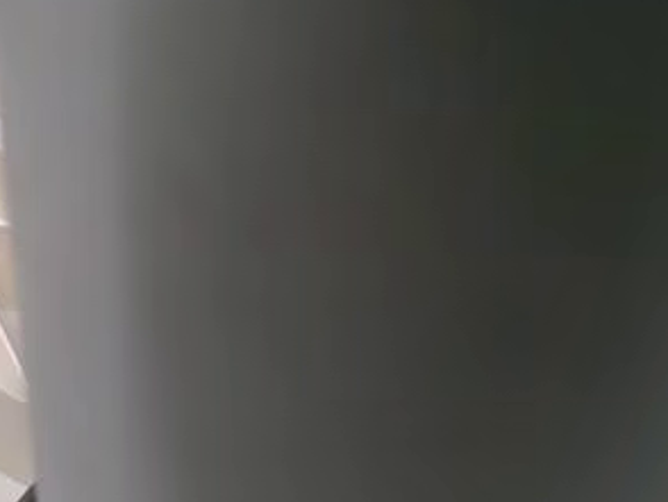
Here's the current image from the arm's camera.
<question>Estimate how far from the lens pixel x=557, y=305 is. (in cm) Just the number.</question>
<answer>4.7</answer>
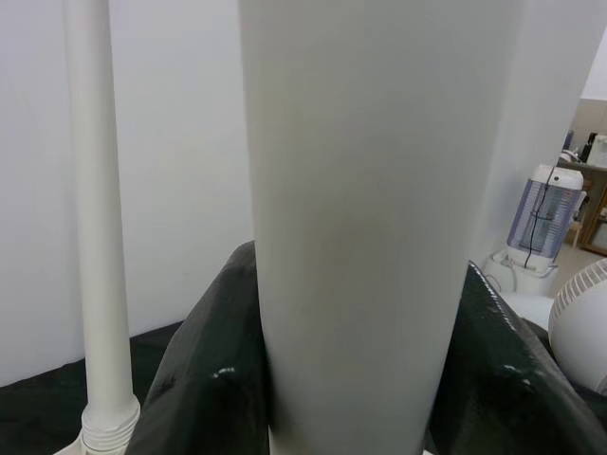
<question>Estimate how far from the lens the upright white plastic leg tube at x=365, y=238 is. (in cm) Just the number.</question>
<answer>5.6</answer>
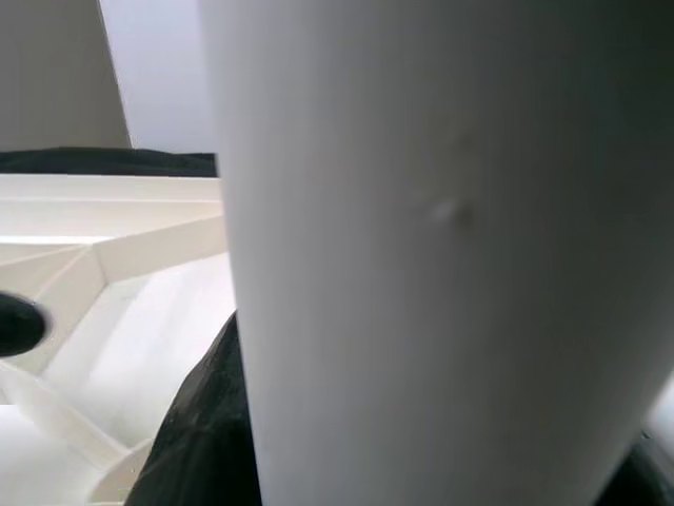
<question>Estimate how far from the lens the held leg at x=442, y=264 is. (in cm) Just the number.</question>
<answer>5.0</answer>
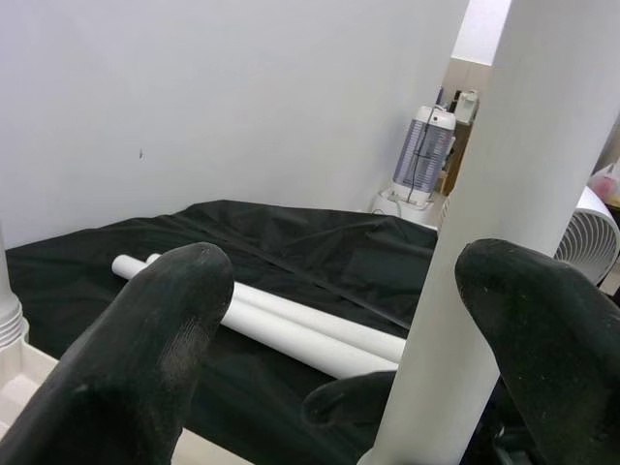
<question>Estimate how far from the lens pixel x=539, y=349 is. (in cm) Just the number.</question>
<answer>7.0</answer>
